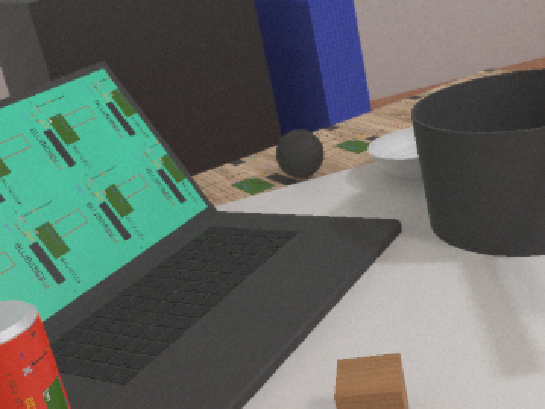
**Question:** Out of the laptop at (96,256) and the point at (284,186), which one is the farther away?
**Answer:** point at (284,186)

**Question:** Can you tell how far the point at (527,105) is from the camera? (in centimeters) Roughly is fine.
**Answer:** 81

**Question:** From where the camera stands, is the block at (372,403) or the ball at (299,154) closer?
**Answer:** block

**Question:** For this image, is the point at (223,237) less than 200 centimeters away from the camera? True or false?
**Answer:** True.

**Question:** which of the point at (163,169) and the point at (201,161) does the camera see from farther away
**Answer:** point at (201,161)

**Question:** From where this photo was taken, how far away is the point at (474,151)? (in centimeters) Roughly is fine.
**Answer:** 66

